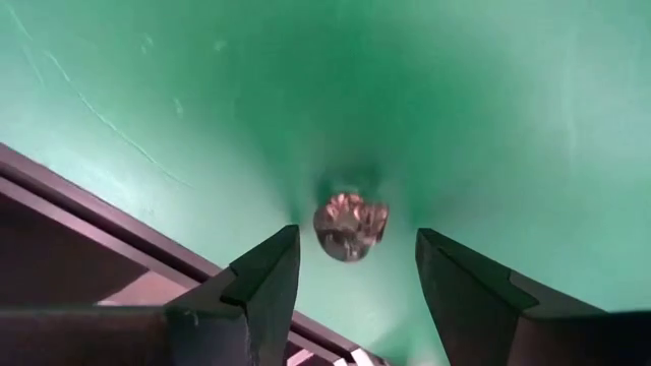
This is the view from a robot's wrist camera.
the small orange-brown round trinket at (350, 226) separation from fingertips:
0.01 meters
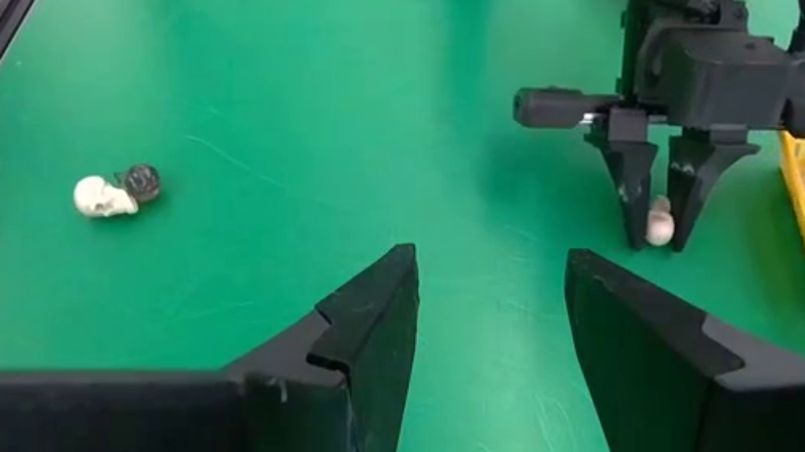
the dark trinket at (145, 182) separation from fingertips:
0.27 meters
